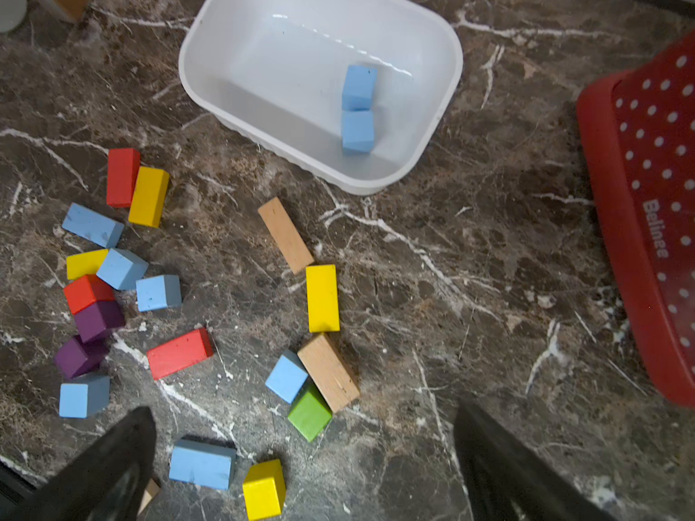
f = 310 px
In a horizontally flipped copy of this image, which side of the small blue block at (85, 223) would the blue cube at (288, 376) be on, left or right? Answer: left
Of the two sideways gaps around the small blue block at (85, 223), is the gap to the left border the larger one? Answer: no
